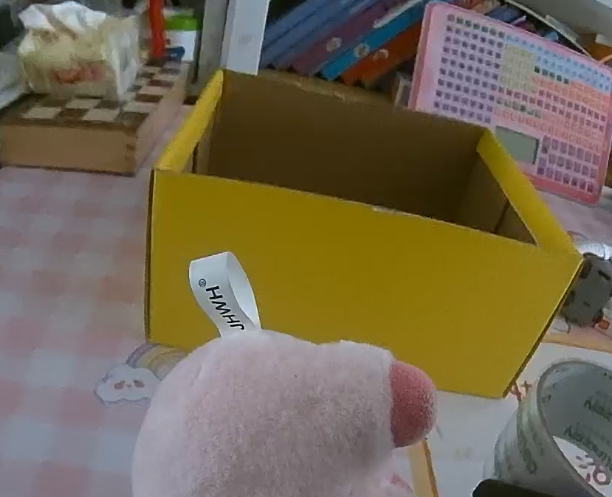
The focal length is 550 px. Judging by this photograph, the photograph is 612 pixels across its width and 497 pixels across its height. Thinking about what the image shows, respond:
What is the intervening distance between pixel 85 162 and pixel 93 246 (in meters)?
0.131

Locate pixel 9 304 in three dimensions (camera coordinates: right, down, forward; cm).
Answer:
(-19.8, 3.0, 33.3)

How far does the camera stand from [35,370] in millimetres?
291

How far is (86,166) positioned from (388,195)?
28.2cm

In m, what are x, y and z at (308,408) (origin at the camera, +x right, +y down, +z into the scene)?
(0.001, 0.030, 0.103)

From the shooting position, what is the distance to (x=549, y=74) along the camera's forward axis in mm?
704

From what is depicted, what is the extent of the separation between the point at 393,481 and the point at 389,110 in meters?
0.396

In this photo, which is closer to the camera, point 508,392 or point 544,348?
point 508,392

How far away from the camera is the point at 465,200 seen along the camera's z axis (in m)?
0.481

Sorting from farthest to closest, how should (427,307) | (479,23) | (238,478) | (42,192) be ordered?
(479,23), (42,192), (427,307), (238,478)

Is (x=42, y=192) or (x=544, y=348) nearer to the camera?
(x=544, y=348)

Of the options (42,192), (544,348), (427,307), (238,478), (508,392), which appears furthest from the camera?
(42,192)

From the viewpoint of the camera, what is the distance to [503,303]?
1.005ft

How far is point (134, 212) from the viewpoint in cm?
45.4

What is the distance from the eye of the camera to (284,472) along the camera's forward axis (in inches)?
3.84

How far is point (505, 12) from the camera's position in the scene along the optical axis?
71.2 cm

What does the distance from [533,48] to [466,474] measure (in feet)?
2.044

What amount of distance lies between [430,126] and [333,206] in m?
0.229

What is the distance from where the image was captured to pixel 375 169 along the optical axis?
1.599 feet

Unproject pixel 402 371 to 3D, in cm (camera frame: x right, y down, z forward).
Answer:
(2.0, 2.5, 11.1)

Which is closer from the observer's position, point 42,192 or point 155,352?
point 155,352

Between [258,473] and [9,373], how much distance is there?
0.251 metres

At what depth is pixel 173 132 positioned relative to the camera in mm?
612
